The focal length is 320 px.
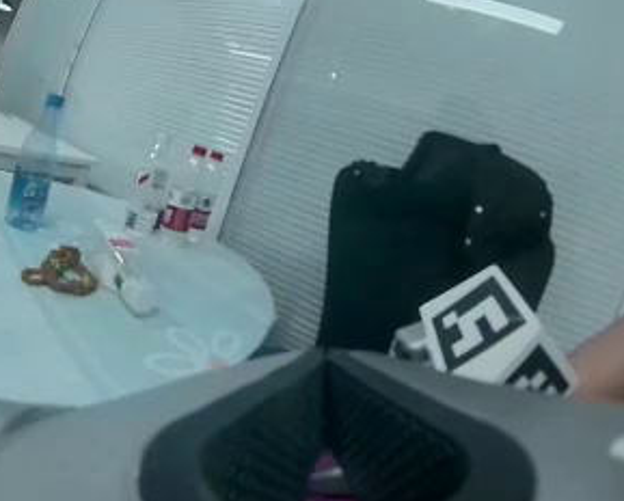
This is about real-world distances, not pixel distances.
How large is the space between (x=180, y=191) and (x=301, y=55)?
55.5 cm

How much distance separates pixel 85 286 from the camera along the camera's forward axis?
0.390m

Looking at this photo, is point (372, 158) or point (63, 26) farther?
point (63, 26)

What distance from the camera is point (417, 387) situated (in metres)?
0.083

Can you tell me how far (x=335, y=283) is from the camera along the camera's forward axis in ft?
2.110

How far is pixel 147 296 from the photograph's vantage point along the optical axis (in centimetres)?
39.4

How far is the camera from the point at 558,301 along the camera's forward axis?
2.394 feet

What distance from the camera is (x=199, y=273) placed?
613 millimetres

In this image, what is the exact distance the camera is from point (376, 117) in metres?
0.817

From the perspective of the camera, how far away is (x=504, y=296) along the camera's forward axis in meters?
0.178

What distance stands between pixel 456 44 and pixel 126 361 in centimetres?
98.3

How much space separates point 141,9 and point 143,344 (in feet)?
4.618

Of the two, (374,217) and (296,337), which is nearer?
(374,217)

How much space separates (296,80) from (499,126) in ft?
1.913

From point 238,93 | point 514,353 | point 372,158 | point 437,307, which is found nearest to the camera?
point 514,353

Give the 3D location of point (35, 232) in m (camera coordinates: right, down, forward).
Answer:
(-0.474, -0.014, 0.463)

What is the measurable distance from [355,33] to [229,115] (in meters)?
0.461

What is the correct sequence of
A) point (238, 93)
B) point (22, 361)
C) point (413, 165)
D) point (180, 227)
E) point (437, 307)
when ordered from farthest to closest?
point (238, 93)
point (180, 227)
point (413, 165)
point (22, 361)
point (437, 307)

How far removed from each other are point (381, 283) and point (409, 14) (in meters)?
0.754

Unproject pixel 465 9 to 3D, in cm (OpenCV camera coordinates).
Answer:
(43.8, -65.6, 70.4)

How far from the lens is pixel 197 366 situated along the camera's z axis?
361 millimetres

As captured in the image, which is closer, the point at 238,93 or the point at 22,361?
the point at 22,361

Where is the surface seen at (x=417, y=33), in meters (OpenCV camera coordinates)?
(0.301, -0.594, 0.754)
